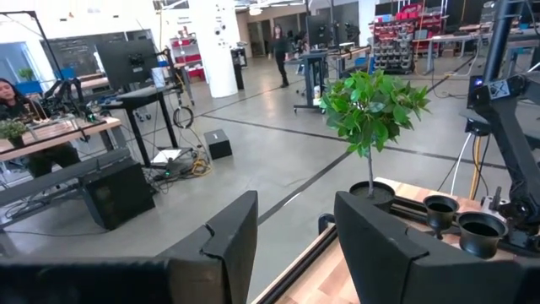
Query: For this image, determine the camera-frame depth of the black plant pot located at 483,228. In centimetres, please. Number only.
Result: 21.6
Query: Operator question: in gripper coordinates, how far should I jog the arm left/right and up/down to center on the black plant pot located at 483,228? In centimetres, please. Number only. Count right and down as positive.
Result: [15.8, 7.4]
